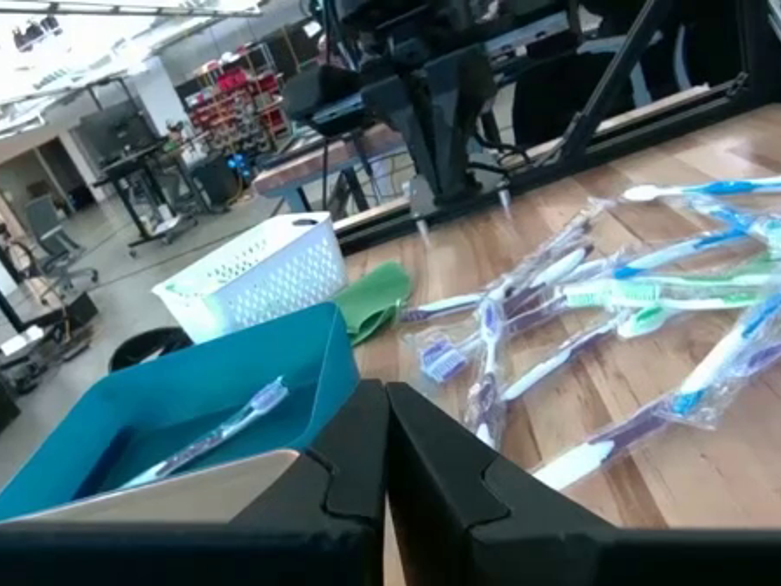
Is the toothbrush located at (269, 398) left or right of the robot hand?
Hmm, left.
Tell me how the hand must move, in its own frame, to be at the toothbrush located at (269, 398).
It's 6.9 cm to the left, 17.2 cm down and 33.3 cm forward.
